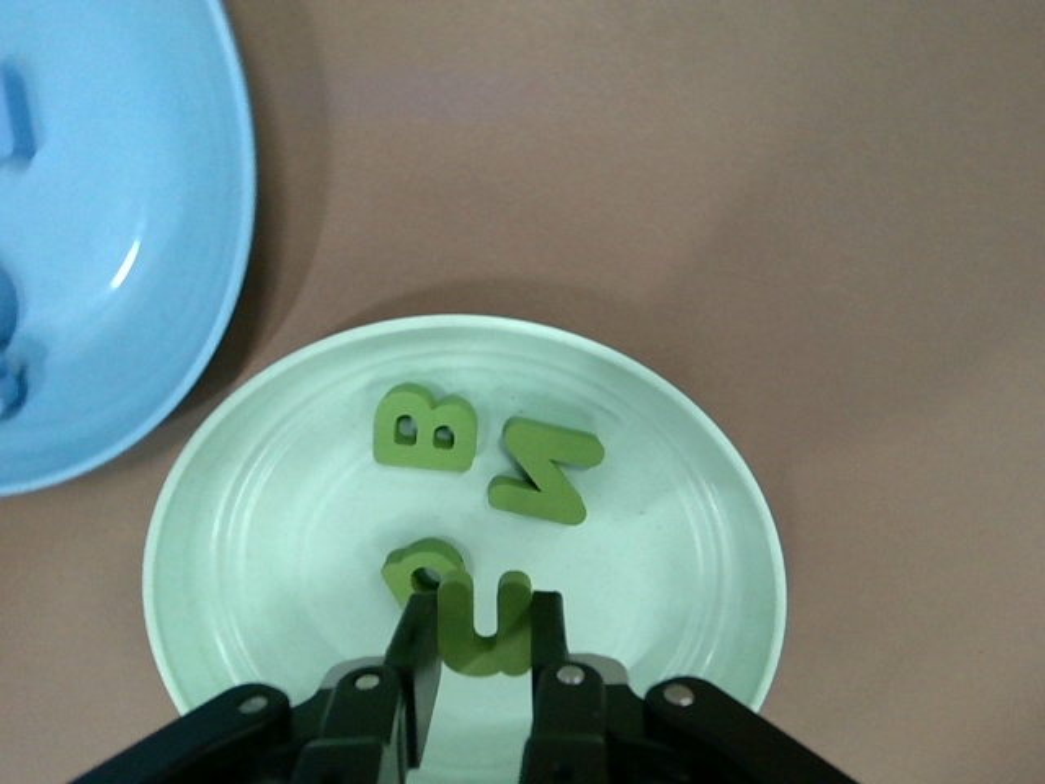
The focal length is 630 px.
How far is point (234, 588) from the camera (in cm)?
21.2
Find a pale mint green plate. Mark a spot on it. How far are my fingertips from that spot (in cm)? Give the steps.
Where the fingertips would meet: pixel (484, 625), depth ≈ 16.4 cm
Pale mint green plate: pixel (278, 521), depth ≈ 21.0 cm
Forward = object depth - fingertip depth = 21.0 - 16.4 = 4.6 cm
Right of the fingertips ≈ -7.2 cm
Down from the fingertips ≈ -1.7 cm
Total distance = √(forward² + right² + down²) = √(4.6² + (-7.2)² + (-1.7)²) = 8.7 cm
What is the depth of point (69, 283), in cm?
18.8
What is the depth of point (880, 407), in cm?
20.3
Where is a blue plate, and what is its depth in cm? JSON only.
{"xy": [128, 178], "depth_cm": 17.9}
